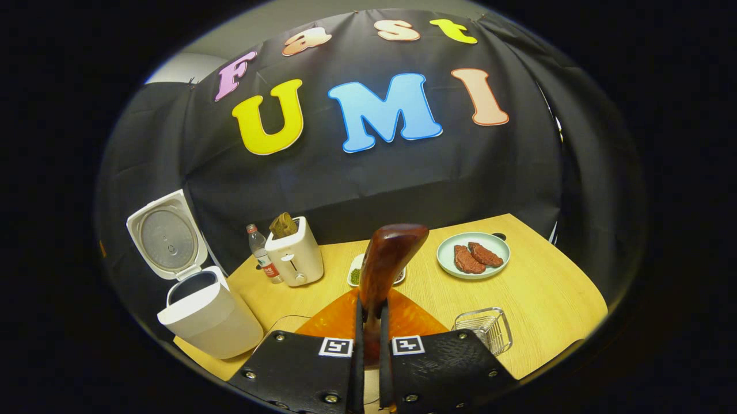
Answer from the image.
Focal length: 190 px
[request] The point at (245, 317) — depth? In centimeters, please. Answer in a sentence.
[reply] From the viewpoint of this photo, the point at (245, 317) is 24.9 cm away.
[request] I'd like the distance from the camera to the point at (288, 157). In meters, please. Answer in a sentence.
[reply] Looking through the camera, the point at (288, 157) is about 0.611 m away.
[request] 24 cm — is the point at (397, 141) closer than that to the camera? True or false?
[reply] false
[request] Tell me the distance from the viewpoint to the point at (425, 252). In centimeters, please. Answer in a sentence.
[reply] From where the picture was taken, the point at (425, 252) is about 54.2 cm away.
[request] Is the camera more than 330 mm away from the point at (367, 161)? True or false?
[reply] true
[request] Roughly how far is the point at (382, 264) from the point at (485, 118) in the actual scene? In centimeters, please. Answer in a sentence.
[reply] The vector from the point at (382, 264) to the point at (485, 118) has a length of 73.0 cm.
